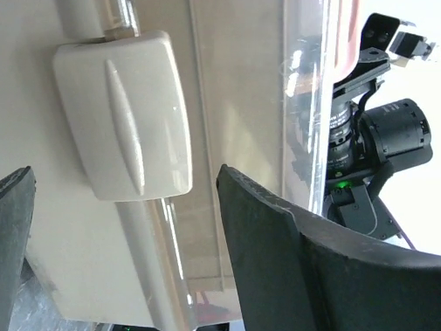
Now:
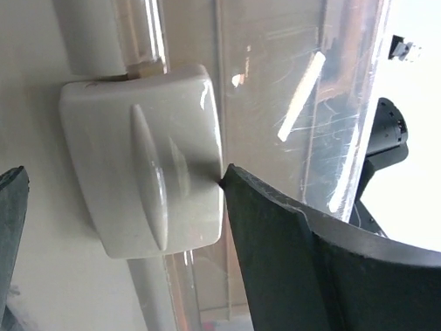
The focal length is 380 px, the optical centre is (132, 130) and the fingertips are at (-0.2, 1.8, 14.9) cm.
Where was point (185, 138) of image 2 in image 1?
[150, 92]
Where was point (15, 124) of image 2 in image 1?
[24, 80]
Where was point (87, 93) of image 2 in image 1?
[73, 52]
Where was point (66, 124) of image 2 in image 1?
[58, 77]
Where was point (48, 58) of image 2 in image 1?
[46, 26]
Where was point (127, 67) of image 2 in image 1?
[104, 31]
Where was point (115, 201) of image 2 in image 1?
[100, 148]
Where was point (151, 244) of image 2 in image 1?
[131, 189]
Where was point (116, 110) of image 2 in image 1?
[94, 65]
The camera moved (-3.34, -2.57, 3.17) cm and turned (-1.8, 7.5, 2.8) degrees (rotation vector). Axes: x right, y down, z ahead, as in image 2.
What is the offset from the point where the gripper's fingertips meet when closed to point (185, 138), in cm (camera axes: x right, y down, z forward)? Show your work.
In image 1: (150, 92)
Lens distortion: small
With the camera's turn undone = (150, 92) rotated by (1.8, -7.5, -2.8) degrees = (98, 80)
Parallax in x = 98 - 185 = -87 px
Pixels from centre = 98 - 132 = -34 px
Depth = (focal length * move right - pixels from centre * move ahead) / parallax = (380 * (-3.34) - (-34) * 3.17) / (-87) = (-1269.2 - (-107.78)) / (-87) = -1161.42 / (-87) = 13.3 cm
Right of the camera = (x - centre x) * depth / focal length = (185 - 132) * 13.3 / 380 = 1.9 cm
Down from the camera = (y - centre y) * depth / focal length = (138 - 130) * 13.3 / 380 = 0.3 cm
Offset = (right, down, depth) - fingertips = (1.9, 0.3, 13.3) - (-0.2, 1.8, 14.9) = (2.1, -1.5, -1.6) cm
If I closed now, would that point be between the fingertips? no
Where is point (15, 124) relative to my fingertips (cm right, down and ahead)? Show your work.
In image 1: (24, 80)
Lens distortion: small
With the camera's turn undone = (24, 80) rotated by (1.8, -7.5, -2.8) degrees = (-36, 72)
Parallax in y = 72 - 124 = -52 px
Pixels from centre = 72 - 130 = -58 px
Depth = (focal length * move down - pixels from centre * move ahead) / parallax = (380 * (-2.57) - (-58) * 3.17) / (-52) = (-976.6 - (-183.86)) / (-52) = -792.74 / (-52) = 15.2 cm
Right of the camera = (x - centre x) * depth / focal length = (15 - 132) * 15.2 / 380 = -4.7 cm
Down from the camera = (y - centre y) * depth / focal length = (124 - 130) * 15.2 / 380 = -0.2 cm
Offset = (right, down, depth) - fingertips = (-4.7, -0.2, 15.2) - (-0.2, 1.8, 14.9) = (-4.5, -2.0, 0.3) cm
If I closed now, would that point be between the fingertips? no
